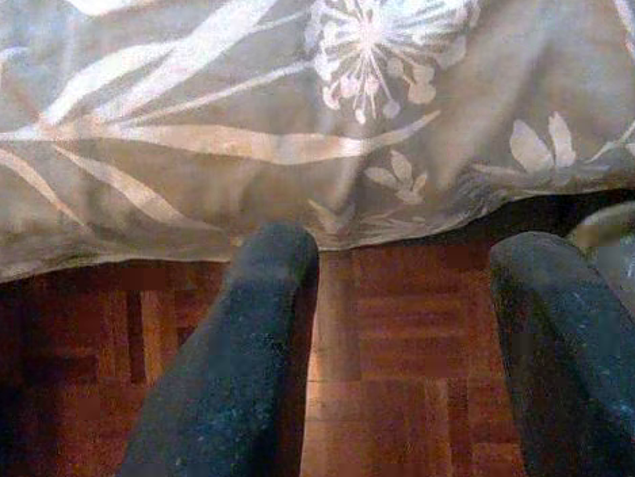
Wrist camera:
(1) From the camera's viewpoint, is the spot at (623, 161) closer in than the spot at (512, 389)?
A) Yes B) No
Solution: B
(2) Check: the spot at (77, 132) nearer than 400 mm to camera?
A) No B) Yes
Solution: B
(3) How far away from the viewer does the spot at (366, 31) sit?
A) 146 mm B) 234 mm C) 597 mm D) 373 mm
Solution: B
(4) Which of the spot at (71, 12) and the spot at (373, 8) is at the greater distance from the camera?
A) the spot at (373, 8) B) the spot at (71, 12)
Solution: B
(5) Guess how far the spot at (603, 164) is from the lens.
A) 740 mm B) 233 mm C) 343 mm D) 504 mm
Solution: B
